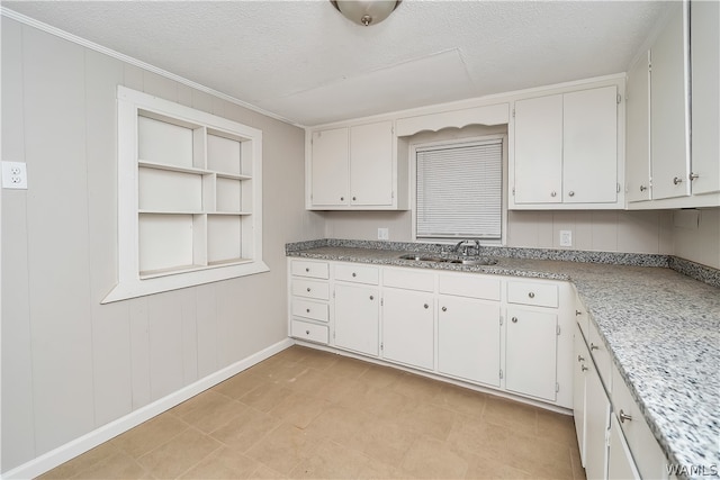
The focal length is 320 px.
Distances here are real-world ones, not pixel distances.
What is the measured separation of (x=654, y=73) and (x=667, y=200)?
2.17 ft

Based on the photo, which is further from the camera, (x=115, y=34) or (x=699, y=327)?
(x=115, y=34)

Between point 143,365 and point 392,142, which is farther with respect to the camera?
point 392,142

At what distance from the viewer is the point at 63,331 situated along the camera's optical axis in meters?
1.67

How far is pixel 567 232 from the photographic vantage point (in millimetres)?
2486

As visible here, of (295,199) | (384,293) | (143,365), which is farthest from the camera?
(295,199)

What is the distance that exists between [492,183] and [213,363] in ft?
8.96

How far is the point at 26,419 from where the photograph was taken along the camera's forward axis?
155cm

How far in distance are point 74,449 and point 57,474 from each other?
0.41 feet

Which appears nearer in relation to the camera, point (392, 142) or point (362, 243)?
point (392, 142)

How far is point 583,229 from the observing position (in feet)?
8.00

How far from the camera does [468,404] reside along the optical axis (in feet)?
7.14

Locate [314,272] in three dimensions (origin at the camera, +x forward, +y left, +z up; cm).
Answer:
(299, 43, -31)

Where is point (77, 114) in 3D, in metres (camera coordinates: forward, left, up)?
(1.70, 1.52, 0.67)

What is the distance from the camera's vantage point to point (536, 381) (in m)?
2.08

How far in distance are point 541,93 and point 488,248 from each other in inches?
49.1

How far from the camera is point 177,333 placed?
2.21 meters

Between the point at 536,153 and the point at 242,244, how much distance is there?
2.47 m

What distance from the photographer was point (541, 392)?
2068mm

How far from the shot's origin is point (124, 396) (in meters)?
1.92

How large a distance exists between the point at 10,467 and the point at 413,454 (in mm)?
1951

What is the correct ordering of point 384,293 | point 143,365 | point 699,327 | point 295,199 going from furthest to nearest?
point 295,199, point 384,293, point 143,365, point 699,327

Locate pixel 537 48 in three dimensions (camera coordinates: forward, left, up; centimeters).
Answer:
(178, -99, 107)
